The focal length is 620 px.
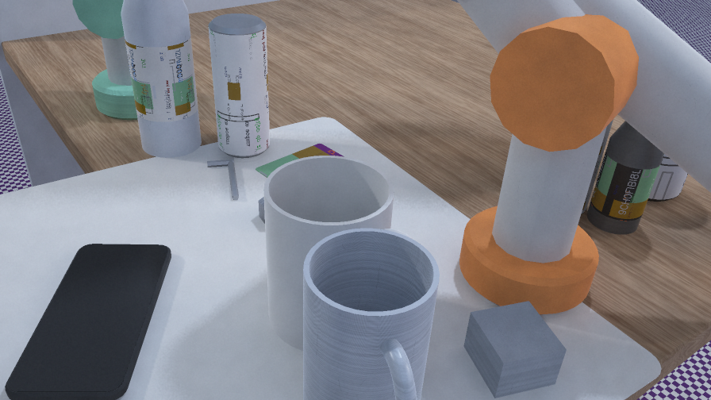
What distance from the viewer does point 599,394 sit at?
403mm

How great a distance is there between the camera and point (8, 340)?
16.49 inches

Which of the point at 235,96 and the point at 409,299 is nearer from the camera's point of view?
the point at 409,299

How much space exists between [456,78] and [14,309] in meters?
0.602

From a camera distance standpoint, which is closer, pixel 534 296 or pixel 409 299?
pixel 409 299

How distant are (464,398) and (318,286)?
0.125m

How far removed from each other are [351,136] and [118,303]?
0.327 meters

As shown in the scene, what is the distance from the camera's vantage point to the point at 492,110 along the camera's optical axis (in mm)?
762

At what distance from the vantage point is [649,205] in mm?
599

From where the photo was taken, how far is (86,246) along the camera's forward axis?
49.3cm

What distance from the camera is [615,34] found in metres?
0.376

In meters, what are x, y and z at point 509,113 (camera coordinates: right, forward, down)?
(0.099, 0.402, -0.056)

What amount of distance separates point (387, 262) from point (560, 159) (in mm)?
141

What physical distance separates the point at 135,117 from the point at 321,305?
471 mm

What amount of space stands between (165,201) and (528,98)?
1.105 feet

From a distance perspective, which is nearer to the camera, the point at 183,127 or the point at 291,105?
the point at 183,127

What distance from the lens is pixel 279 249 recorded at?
387mm

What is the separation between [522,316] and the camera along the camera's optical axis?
414mm

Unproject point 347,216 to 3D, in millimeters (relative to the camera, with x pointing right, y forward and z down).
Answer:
(-5, 453, 12)

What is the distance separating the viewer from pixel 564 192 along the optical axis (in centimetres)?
42.5

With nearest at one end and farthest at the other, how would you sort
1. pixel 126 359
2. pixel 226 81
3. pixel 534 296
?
pixel 126 359 → pixel 534 296 → pixel 226 81

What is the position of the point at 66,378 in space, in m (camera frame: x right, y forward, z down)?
(-0.178, 0.385, 0.110)

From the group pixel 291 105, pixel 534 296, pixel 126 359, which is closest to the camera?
pixel 126 359
